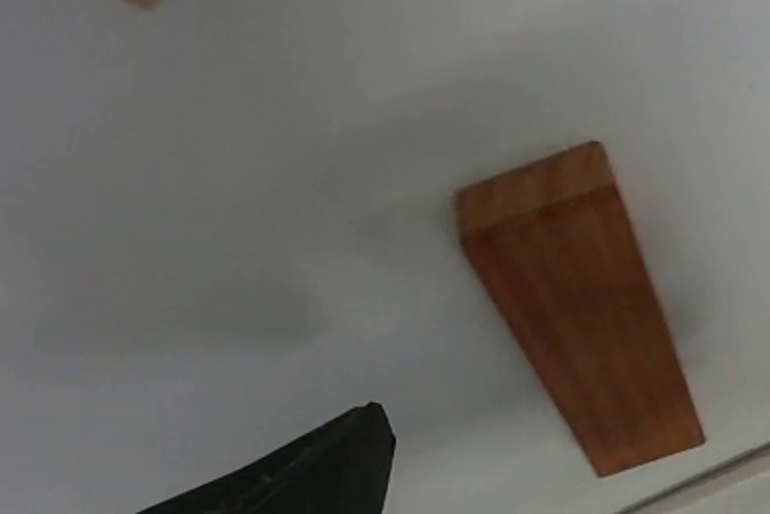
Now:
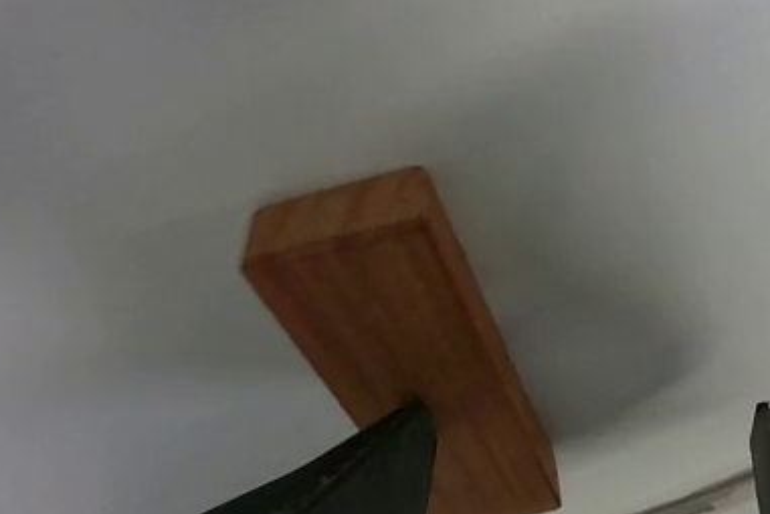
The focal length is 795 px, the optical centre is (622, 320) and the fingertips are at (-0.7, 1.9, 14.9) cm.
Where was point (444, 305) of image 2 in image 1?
[627, 263]
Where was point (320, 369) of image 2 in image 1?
[516, 329]
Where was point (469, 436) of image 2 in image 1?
[633, 382]
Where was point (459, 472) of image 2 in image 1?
[621, 416]
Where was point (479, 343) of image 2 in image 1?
[653, 297]
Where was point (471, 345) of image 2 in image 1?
[646, 300]
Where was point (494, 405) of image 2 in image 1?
[657, 353]
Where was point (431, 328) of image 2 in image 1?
[613, 286]
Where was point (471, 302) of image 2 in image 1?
[643, 259]
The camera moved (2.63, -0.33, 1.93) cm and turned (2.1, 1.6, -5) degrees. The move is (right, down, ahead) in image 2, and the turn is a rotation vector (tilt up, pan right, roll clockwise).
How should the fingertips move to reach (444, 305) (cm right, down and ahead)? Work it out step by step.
Match in image 1: (627, 263)
Lens distortion: small
Without the rotation = (627, 263) rotated by (-2.1, -1.6, 5) degrees = (609, 292)
Disparity in x = 609 - 444 = 165 px
Pixels from centre = 609 - 622 = -13 px
Depth = (focal length * move right - pixels from centre * move ahead) / disparity = (795 * 2.63 - (-13) * 1.93) / 165 = (2090.85 - (-25.09)) / 165 = 2115.94 / 165 = 12.8 cm
Right of the camera = (x - centre x) * depth / focal length = (444 - 622) * 12.8 / 795 = -2.9 cm
Down from the camera = (y - centre y) * depth / focal length = (305 - 320) * 12.8 / 795 = -0.2 cm
Offset = (right, down, depth) - fingertips = (-2.9, -0.2, 12.8) - (-0.7, 1.9, 14.9) = (-2.2, -2.1, -2.1) cm
Between the fingers? no
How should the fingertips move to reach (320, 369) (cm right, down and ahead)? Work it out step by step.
Match in image 1: (516, 329)
Lens distortion: small
Without the rotation = (516, 329) rotated by (-2.1, -1.6, 5) degrees = (492, 348)
Disparity in x = 492 - 320 = 172 px
Pixels from centre = 492 - 622 = -130 px
Depth = (focal length * move right - pixels from centre * move ahead) / disparity = (795 * 2.63 - (-130) * 1.93) / 172 = (2090.85 - (-250.9)) / 172 = 2341.75 / 172 = 13.6 cm
Right of the camera = (x - centre x) * depth / focal length = (320 - 622) * 13.6 / 795 = -5.2 cm
Down from the camera = (y - centre y) * depth / focal length = (369 - 320) * 13.6 / 795 = 0.8 cm
Offset = (right, down, depth) - fingertips = (-5.2, 0.8, 13.6) - (-0.7, 1.9, 14.9) = (-4.5, -1.1, -1.3) cm
Between the fingers? maybe
